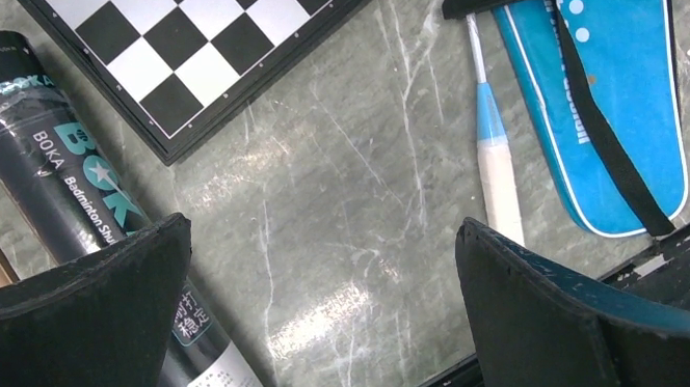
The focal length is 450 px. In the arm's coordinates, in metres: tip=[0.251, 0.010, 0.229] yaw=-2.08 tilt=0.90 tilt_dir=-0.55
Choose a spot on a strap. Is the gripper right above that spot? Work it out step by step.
Strap: at (629, 182)
Spot straight below the gripper: (320, 195)
Error right in the picture ~ 0.259 m
Error up in the picture ~ 0.014 m
Picture right, in the arm's axes = (cos(yaw), sin(yaw)) = (cos(-2.08), sin(-2.08)) = (-0.487, -0.873)
Picture up, in the arm's axes = (-sin(yaw), cos(yaw)) = (0.873, -0.487)
Move = error right * picture right + error up * picture up = 0.259 * (-0.487, -0.873) + 0.014 * (0.873, -0.487) = (-0.114, -0.233) m
Goal = tip + move = (0.251, 0.010) + (-0.114, -0.233) = (0.137, -0.223) m
Distance to move = sqrt((-0.114)**2 + (-0.233)**2) = 0.259 m
Lined up (within 0.02 m)? 0.259 >= 0.02, so no
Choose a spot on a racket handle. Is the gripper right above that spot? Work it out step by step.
Racket handle: at (494, 154)
Spot straight below the gripper: (320, 195)
Error right in the picture ~ 0.136 m
Error up in the picture ~ 0.035 m
Picture right, in the arm's axes = (cos(yaw), sin(yaw)) = (cos(-2.08), sin(-2.08)) = (-0.487, -0.873)
Picture up, in the arm's axes = (-sin(yaw), cos(yaw)) = (0.873, -0.487)
Move = error right * picture right + error up * picture up = 0.136 * (-0.487, -0.873) + 0.035 * (0.873, -0.487) = (-0.036, -0.136) m
Goal = tip + move = (0.251, 0.010) + (-0.036, -0.136) = (0.215, -0.126) m
Distance to move = sqrt((-0.036)**2 + (-0.136)**2) = 0.141 m
Lined up (within 0.02 m)? 0.141 >= 0.02, so no
